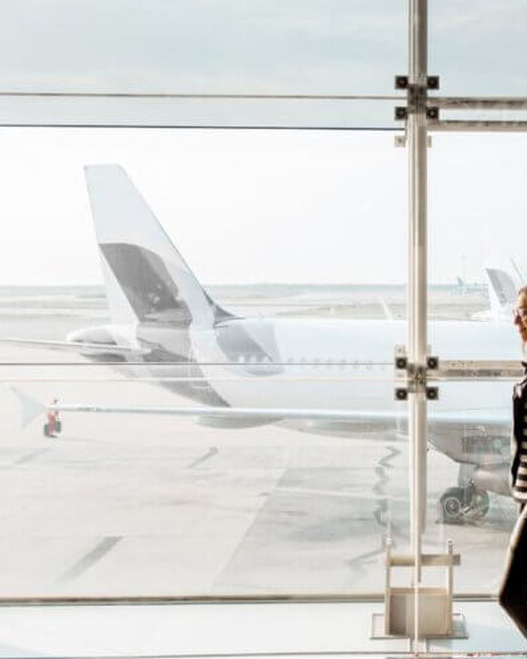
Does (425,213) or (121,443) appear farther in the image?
(121,443)

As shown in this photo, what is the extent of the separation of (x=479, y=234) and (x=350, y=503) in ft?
4.43

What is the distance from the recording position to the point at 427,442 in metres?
4.74

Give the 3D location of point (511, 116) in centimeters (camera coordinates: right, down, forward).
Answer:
(94, -81, 460)

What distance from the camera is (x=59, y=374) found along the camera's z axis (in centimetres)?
487

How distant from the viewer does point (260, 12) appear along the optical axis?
499 cm

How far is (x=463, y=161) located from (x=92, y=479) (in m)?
2.25

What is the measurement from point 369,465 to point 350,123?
61.2 inches

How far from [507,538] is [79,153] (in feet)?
8.10

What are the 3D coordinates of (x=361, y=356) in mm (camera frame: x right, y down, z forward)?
(399, 109, 4980)

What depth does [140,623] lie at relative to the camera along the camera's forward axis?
475cm

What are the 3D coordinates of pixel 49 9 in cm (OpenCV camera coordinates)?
(-85, -128, 500)

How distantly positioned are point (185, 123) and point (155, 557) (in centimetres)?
202

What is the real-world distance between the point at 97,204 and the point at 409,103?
143 centimetres

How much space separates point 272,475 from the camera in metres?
5.57

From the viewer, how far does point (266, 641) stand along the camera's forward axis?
175 inches

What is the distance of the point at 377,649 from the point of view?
170 inches

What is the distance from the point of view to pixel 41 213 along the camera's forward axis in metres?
5.13

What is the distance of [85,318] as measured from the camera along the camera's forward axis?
17.2 ft
